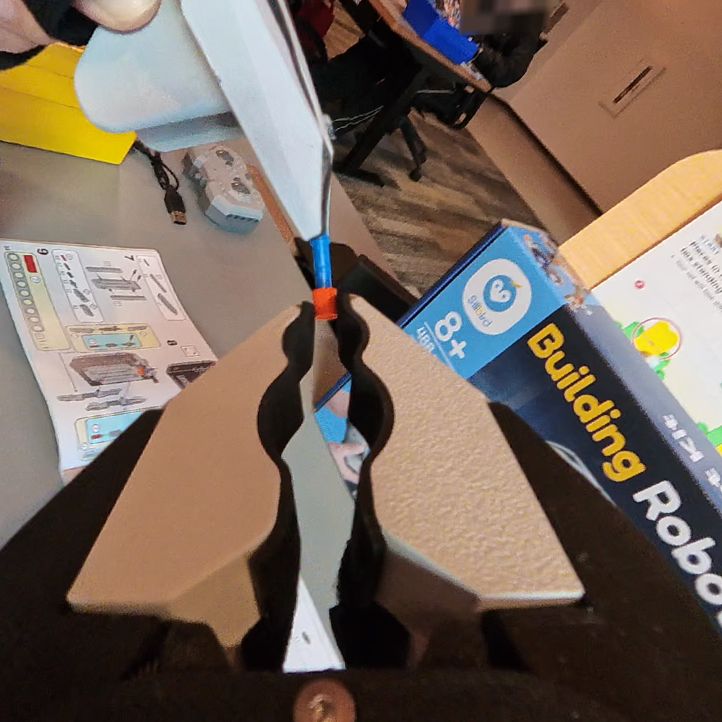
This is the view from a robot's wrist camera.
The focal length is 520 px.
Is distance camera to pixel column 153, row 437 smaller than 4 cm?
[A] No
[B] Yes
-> A
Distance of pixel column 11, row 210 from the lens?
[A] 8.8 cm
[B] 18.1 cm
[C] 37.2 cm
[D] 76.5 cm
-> C
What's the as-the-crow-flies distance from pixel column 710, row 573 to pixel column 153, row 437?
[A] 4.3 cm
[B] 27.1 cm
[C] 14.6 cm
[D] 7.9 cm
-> B
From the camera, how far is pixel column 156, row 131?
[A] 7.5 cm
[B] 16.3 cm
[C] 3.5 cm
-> B
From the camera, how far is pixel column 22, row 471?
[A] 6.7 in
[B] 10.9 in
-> B
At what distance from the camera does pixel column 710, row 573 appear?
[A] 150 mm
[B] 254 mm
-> B
